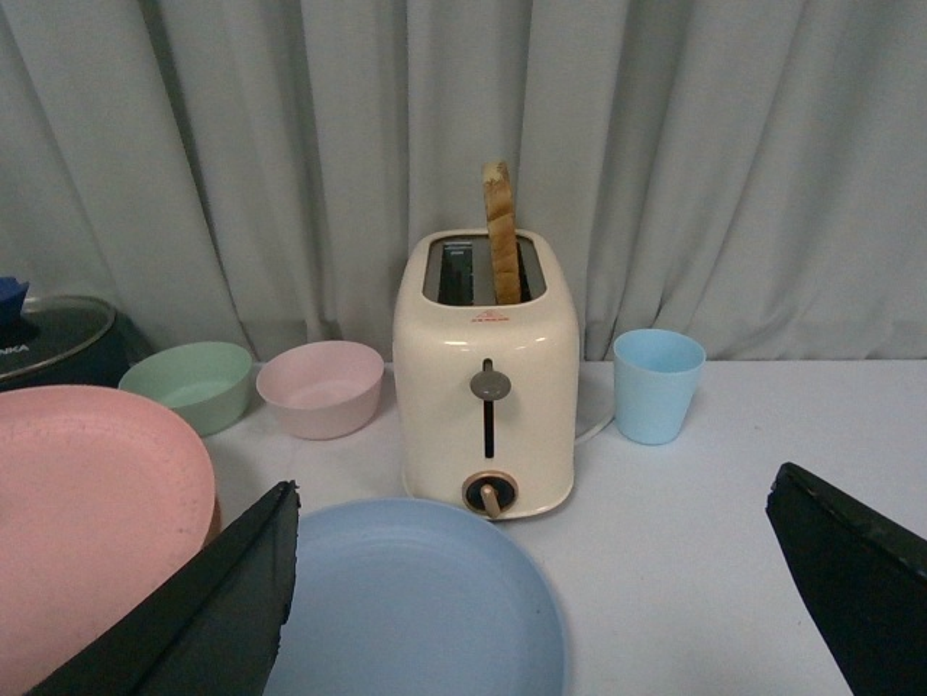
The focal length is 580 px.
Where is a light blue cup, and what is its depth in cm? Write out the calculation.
Position in the image: (656, 383)
Endpoints: (659, 329), (659, 444)
Apparent size = 444 - 329 = 115 px
Physical size ~ 10.2 cm
Distance from the camera = focal length * physical size / apparent size = 580 * 10.2 / 115 = 51.4 cm
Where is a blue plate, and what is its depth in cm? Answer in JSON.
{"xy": [412, 601], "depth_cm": 37.2}
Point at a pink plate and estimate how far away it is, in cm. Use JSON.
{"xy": [86, 524], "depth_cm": 39.2}
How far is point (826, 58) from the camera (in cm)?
44.7
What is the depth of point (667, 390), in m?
0.47
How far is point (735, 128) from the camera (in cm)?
46.5
